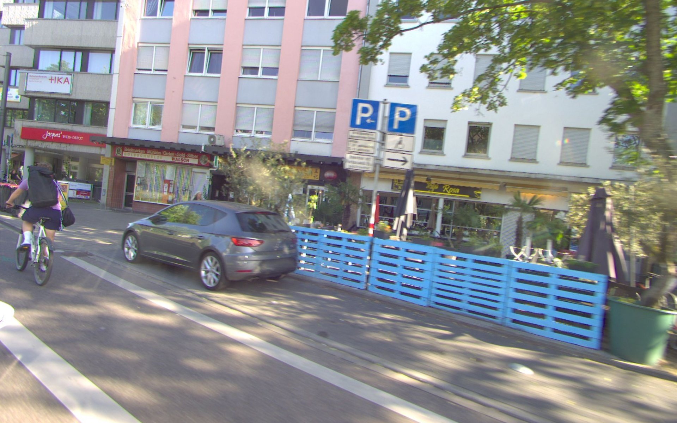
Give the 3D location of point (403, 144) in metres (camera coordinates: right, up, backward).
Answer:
(1.28, 1.49, -7.03)

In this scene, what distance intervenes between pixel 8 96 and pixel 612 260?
47.9 metres

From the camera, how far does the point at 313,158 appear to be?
52.0ft

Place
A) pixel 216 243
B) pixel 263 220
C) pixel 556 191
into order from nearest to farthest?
pixel 216 243, pixel 263 220, pixel 556 191

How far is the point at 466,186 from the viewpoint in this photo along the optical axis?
50.1ft

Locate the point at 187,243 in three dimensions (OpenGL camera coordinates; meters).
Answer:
(-2.71, -0.39, -6.18)

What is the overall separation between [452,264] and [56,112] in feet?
113

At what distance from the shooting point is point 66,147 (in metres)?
27.2

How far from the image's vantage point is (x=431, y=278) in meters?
6.10

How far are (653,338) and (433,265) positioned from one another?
9.74 feet

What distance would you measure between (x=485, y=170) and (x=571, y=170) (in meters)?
3.87

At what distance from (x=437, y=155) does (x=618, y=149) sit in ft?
36.8

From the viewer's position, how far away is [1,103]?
3434 centimetres

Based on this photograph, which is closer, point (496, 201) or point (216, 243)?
point (216, 243)

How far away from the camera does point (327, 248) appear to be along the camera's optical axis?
290 inches

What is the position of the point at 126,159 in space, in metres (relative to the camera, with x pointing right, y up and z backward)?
(-11.90, 3.32, -19.40)

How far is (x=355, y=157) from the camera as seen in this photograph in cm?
710

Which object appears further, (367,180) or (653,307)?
(367,180)

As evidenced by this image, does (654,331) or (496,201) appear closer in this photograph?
(654,331)

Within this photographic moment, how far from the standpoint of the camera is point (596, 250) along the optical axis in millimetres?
6328

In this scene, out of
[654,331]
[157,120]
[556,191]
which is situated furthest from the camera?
[157,120]

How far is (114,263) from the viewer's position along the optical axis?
23.9ft

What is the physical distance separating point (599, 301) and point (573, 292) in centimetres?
36
